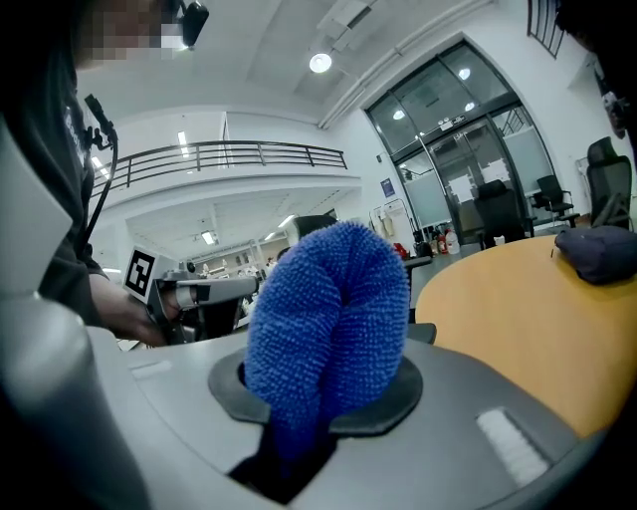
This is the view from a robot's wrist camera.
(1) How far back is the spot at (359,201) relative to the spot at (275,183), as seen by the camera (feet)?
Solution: 5.5 ft
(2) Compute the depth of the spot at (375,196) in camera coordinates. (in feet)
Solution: 12.6 ft
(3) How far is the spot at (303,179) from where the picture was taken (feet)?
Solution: 9.8 ft
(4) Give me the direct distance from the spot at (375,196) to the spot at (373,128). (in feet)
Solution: 6.3 ft
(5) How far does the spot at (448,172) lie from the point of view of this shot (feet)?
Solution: 8.2 ft
